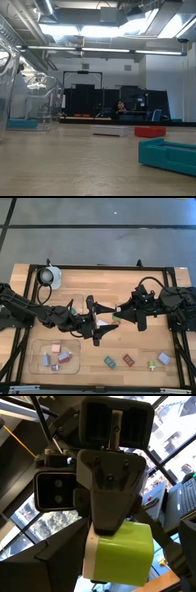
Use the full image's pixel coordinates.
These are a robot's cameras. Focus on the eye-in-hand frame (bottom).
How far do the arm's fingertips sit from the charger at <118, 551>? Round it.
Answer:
Close to 2 cm.
